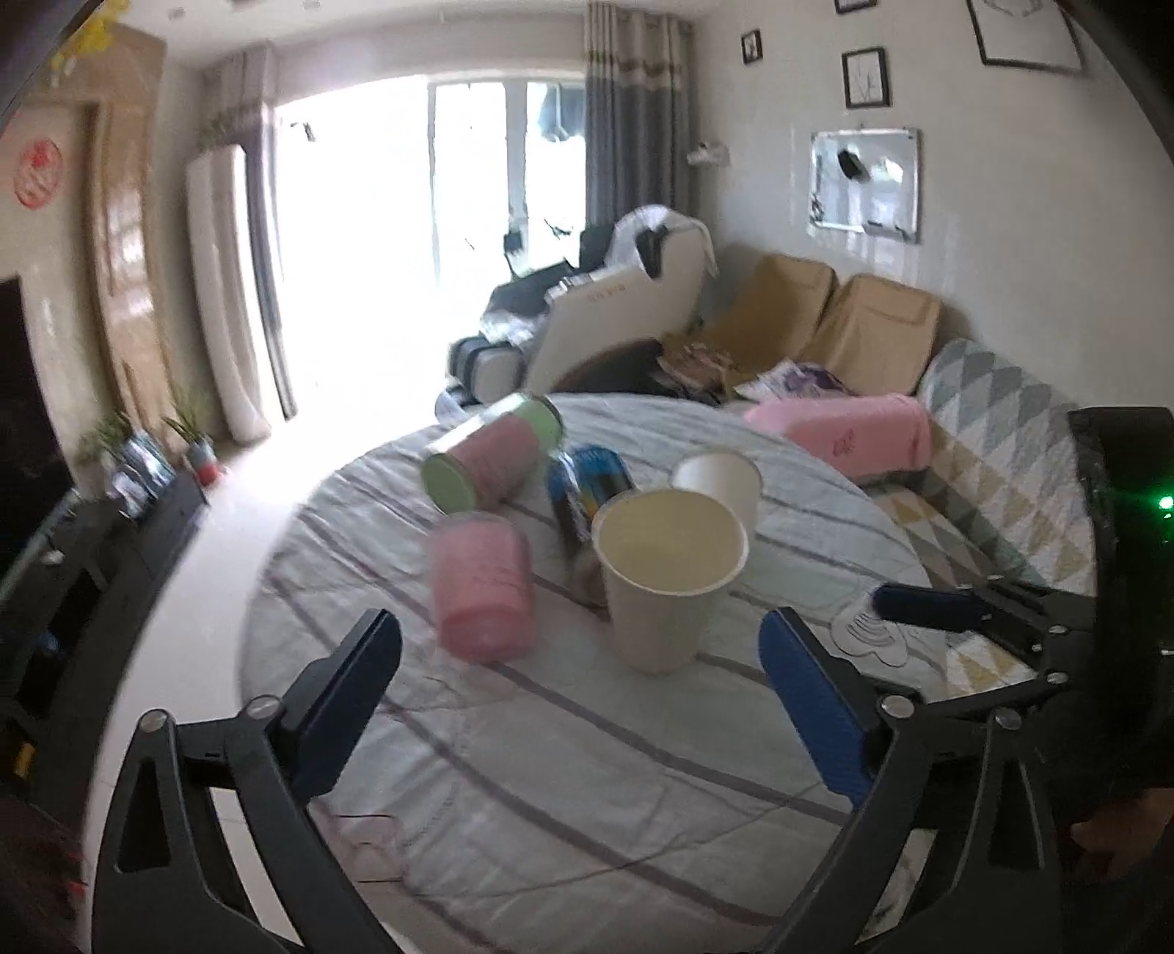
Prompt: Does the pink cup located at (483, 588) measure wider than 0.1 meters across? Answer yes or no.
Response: no

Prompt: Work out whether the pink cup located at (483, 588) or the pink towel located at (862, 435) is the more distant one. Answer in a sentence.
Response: Between the pink cup located at (483, 588) and the pink towel located at (862, 435), the one lying at greater depth is the pink towel.

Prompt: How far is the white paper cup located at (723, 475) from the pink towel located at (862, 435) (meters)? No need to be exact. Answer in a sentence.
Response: The segment joining the white paper cup located at (723, 475) and the pink towel located at (862, 435) has a length of 0.84 meters.

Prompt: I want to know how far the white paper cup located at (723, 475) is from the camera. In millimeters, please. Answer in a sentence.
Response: Looking through the camera, the white paper cup located at (723, 475) is about 300 millimeters away.

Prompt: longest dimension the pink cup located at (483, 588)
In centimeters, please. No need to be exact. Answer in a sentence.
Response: In the real world, the longest dimension of the pink cup located at (483, 588) is about 9 centimeters.

